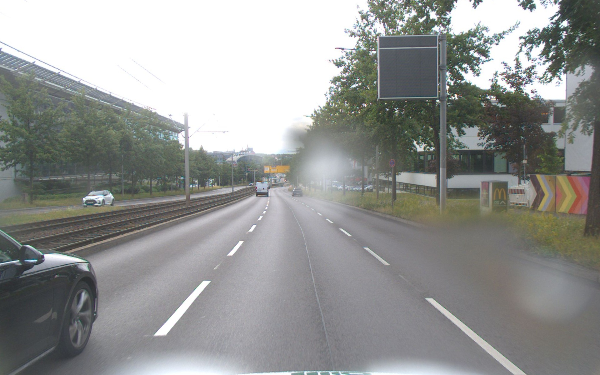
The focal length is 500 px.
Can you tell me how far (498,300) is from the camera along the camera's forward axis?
700 centimetres

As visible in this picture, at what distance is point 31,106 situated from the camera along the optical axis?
45.4 meters

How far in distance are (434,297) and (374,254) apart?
14.0 feet

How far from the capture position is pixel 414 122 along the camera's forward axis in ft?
91.9

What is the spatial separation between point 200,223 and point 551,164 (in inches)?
1004

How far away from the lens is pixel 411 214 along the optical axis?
76.5 ft

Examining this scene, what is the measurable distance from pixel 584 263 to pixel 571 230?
313cm

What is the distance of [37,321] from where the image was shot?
374 cm

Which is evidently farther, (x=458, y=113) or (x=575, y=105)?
(x=458, y=113)

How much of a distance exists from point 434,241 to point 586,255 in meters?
5.20

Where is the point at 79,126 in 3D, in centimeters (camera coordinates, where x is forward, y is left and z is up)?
(5787, 2585, 631)

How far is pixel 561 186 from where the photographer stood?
22.5m

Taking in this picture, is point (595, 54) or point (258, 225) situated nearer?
point (595, 54)

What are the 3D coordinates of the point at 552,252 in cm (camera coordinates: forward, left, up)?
(1041, -510, -134)

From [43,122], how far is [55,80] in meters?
28.2

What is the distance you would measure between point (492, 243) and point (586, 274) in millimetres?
4169

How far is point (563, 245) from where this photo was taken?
1051cm

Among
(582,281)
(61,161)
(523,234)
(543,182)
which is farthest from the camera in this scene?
(61,161)

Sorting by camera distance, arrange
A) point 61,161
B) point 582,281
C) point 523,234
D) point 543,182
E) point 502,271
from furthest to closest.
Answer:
point 61,161 > point 543,182 > point 523,234 > point 502,271 > point 582,281

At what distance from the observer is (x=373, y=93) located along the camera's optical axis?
2417cm

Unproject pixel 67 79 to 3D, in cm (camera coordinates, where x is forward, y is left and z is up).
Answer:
(7571, 3570, 1505)

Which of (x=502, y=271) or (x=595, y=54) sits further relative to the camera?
(x=595, y=54)

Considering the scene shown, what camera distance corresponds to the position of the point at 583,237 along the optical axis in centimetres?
1132
